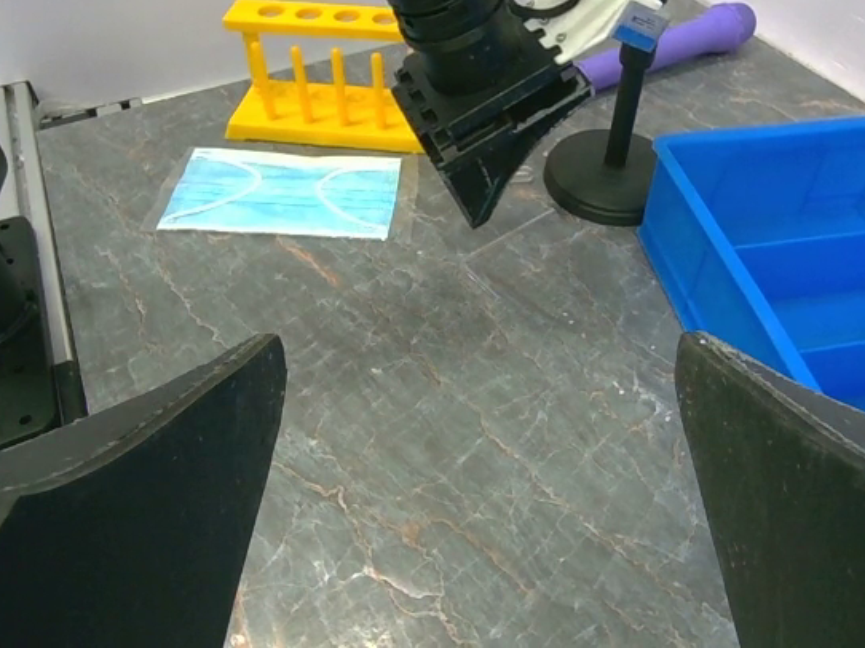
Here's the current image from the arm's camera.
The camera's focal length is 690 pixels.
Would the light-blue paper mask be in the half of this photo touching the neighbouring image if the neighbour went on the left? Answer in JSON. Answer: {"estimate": "yes"}
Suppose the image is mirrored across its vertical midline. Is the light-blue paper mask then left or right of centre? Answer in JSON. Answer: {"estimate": "right"}
